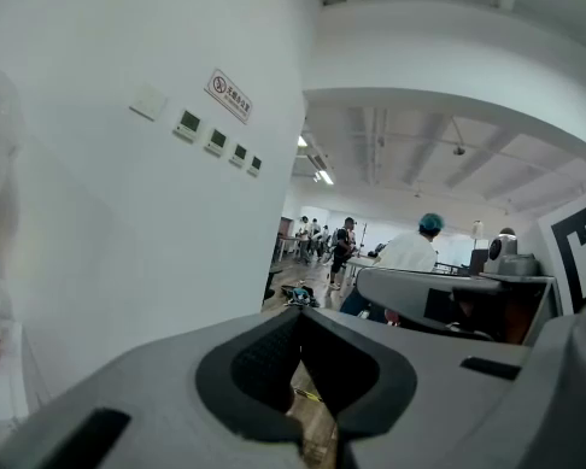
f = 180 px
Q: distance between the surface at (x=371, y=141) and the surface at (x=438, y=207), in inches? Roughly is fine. 110 in
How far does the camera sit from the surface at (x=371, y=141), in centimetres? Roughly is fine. 329 cm
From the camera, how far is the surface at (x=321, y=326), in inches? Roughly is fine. 3 in
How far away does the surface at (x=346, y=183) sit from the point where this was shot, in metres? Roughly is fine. 4.82 m
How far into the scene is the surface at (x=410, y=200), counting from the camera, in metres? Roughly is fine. 4.37 m
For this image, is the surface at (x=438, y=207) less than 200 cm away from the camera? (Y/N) N
